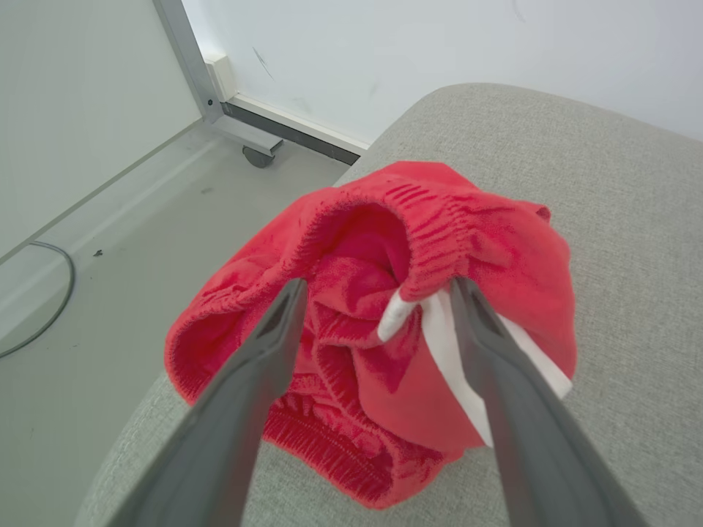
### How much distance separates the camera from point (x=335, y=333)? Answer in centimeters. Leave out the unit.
12.9

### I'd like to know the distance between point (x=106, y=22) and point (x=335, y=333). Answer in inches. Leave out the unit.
28.1

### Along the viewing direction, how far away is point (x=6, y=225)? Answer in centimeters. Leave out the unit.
58.4

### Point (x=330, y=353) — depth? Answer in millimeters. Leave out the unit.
135

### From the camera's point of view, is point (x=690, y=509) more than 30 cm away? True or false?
false

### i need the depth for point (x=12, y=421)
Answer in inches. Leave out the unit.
20.3

